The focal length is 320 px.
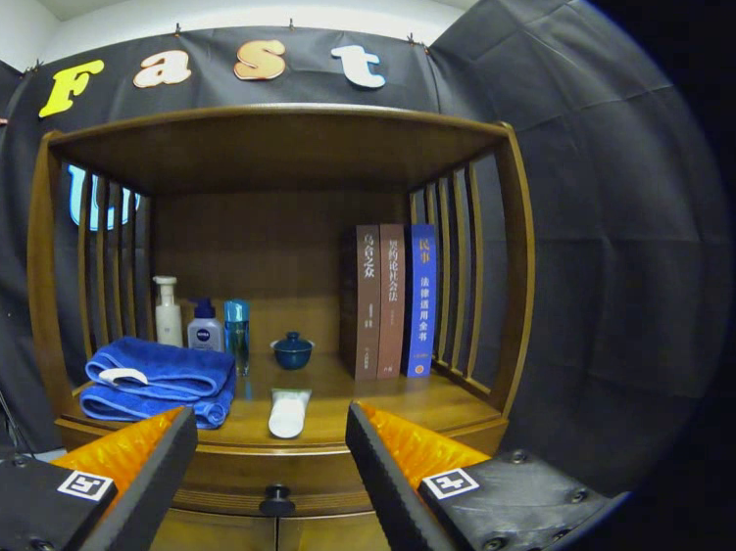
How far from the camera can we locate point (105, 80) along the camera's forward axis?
0.710 metres

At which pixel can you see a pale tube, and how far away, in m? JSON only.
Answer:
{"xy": [288, 412], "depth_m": 0.316}

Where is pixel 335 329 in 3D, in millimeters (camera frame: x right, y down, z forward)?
(-61, 123, 630)

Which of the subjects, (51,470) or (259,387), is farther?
(259,387)

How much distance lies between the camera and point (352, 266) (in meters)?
0.506

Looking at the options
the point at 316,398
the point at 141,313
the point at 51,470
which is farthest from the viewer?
the point at 141,313

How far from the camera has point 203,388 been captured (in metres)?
0.305

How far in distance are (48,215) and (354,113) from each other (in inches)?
13.86

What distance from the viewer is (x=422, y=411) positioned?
14.54 inches

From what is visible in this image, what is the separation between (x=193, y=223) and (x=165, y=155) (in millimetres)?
258

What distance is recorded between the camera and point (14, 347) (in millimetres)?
580

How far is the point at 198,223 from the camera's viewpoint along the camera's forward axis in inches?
21.94

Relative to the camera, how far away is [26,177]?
23.71 inches

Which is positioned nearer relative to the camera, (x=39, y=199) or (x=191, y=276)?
(x=39, y=199)

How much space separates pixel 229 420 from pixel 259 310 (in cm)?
31.1

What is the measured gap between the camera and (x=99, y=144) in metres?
0.237

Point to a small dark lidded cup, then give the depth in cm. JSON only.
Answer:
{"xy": [292, 351], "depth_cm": 49.8}

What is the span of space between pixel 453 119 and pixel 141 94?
1156 mm

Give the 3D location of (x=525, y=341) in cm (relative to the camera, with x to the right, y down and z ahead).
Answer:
(18.4, 8.0, 32.6)
